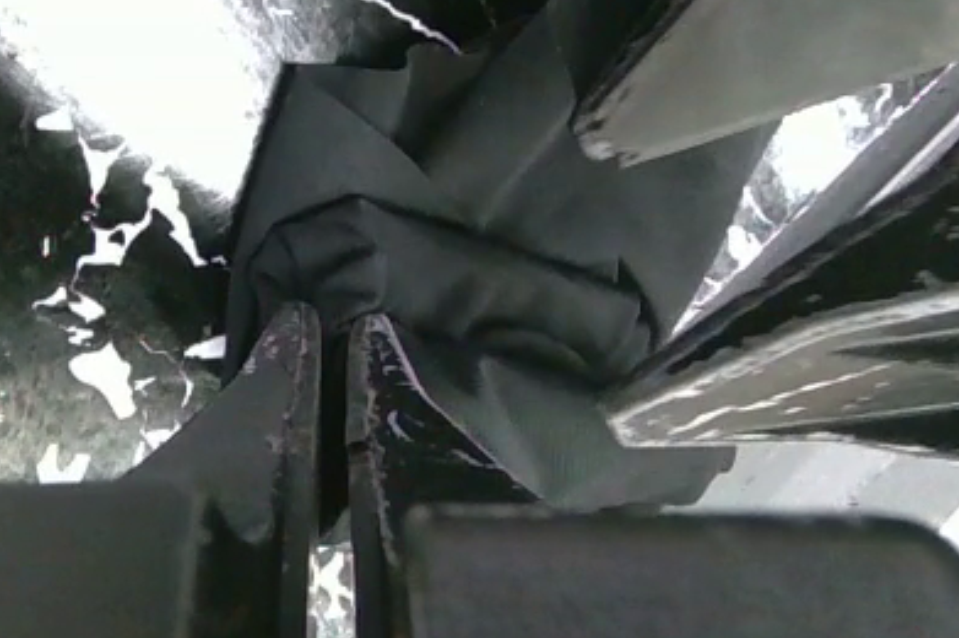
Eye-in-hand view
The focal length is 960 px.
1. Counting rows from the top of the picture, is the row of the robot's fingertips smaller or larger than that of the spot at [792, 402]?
The row number is smaller for the robot's fingertips.
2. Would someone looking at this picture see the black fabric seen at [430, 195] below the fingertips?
No.
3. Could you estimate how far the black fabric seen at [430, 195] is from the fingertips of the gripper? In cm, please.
Something like 2.6 cm.
